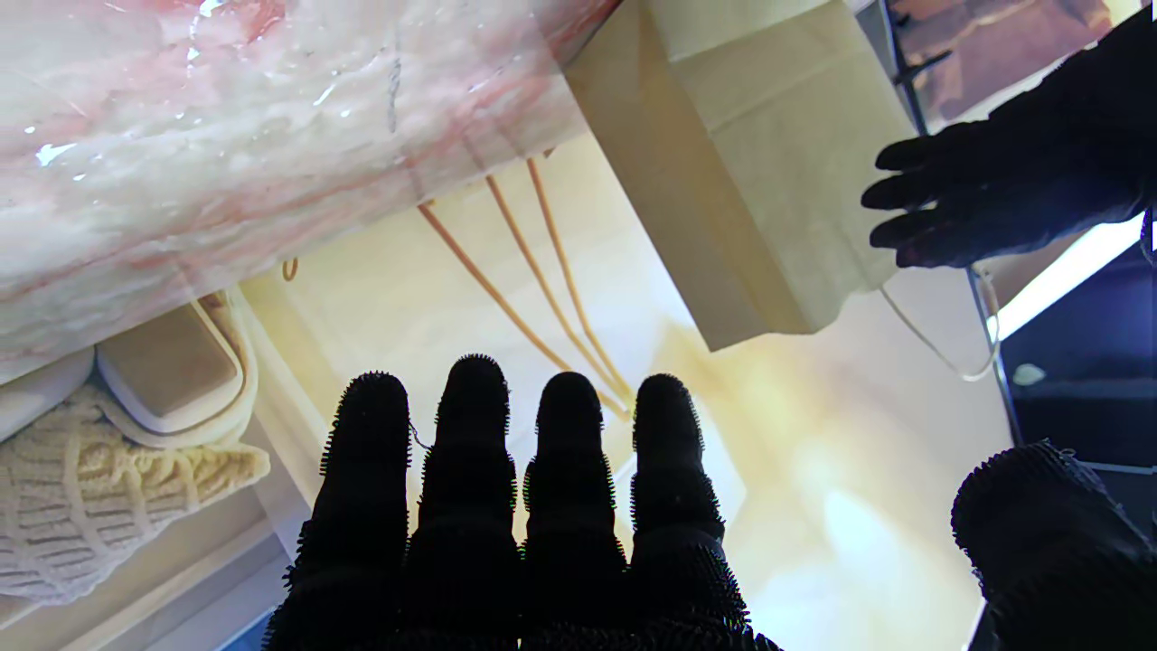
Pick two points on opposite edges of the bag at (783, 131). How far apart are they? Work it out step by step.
Real size ≈ 24.7 cm
Edge pixels: (636, 212), (889, 75)
Size in the image = √((889 − 636)² + (212 − 75)²) = 288 px
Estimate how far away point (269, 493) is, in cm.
49.0
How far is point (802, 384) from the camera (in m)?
0.869
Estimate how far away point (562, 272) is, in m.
0.719
